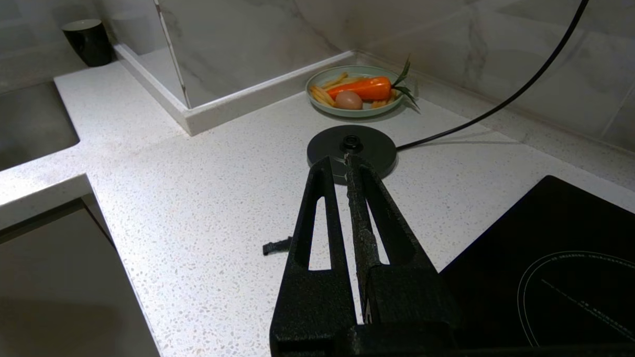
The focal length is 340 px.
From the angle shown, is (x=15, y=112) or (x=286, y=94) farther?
(x=15, y=112)

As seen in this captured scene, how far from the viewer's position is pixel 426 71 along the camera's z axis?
0.64 meters

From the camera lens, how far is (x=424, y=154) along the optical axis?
1.719 ft

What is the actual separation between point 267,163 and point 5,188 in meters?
0.40

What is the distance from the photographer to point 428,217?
1.403 ft

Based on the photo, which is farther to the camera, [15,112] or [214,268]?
[15,112]

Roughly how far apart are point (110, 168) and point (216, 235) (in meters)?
0.25

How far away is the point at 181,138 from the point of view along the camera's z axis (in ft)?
1.95

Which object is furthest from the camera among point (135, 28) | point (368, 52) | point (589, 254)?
point (368, 52)

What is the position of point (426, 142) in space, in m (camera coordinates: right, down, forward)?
(0.174, -0.058, 0.538)

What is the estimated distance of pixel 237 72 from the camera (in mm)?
608

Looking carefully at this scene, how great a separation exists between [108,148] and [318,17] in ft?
1.50

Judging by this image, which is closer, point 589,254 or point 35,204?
point 589,254

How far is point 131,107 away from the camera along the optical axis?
68.6 cm

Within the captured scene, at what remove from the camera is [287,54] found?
65.8 centimetres

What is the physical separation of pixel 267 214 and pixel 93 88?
1.975ft

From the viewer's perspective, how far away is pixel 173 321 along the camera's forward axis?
0.34 metres

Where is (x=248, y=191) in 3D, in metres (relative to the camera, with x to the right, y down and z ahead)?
(-0.099, 0.018, 0.483)

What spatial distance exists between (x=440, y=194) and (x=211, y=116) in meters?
0.41

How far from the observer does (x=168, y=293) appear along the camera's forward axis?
1.192ft

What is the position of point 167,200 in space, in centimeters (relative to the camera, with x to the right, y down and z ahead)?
(-21.3, 3.1, 47.6)

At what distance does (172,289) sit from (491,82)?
22.01 inches

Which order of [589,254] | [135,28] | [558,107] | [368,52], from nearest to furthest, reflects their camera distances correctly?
[589,254] → [558,107] → [135,28] → [368,52]
